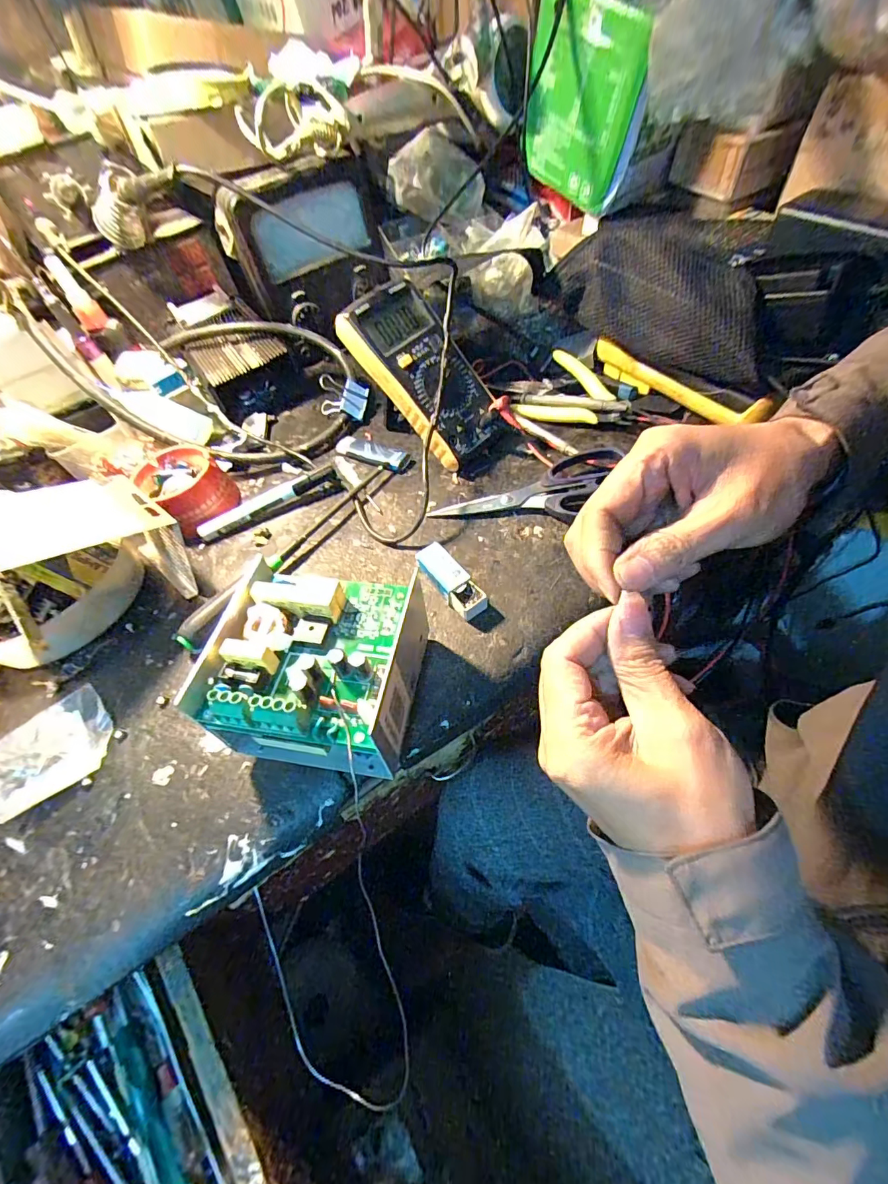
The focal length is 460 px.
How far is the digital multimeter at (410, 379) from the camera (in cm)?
42.6
